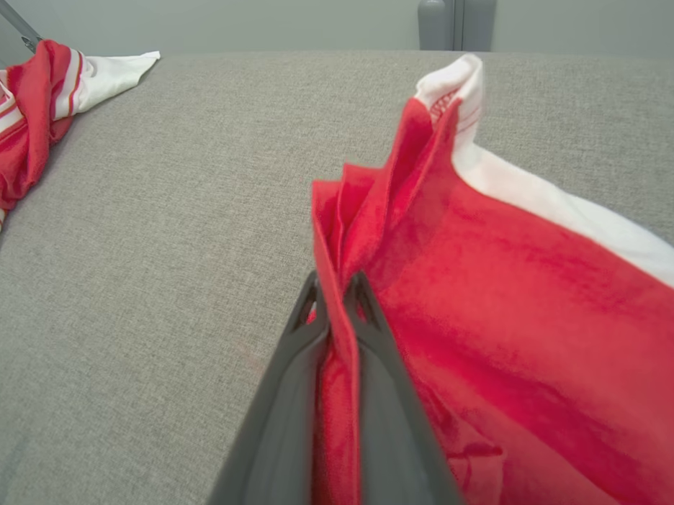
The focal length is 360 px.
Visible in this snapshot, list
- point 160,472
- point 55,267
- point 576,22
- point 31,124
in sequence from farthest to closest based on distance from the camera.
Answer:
point 576,22 → point 31,124 → point 55,267 → point 160,472

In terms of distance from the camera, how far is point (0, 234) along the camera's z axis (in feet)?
0.941

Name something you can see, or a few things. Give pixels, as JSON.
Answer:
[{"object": "red cloth", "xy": [510, 293]}]

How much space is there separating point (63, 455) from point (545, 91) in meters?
0.360

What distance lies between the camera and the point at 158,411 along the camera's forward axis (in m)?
0.183

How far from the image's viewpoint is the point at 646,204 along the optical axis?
173mm

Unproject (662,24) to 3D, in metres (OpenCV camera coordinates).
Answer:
(0.408, -0.287, 0.436)

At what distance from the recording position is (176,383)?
187mm

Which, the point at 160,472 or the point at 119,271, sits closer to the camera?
the point at 160,472

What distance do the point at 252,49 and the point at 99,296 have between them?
61.6 centimetres

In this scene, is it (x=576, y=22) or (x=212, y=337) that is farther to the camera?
(x=576, y=22)

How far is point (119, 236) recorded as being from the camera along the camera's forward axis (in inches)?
9.63

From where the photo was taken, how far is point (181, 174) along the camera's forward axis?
10.11 inches

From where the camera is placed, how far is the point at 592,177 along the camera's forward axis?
186 mm

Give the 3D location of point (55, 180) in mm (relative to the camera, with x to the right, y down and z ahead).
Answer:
(-248, -64, 297)

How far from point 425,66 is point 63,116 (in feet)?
1.112

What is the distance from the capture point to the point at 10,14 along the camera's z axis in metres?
0.791

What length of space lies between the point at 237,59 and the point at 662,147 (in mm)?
331
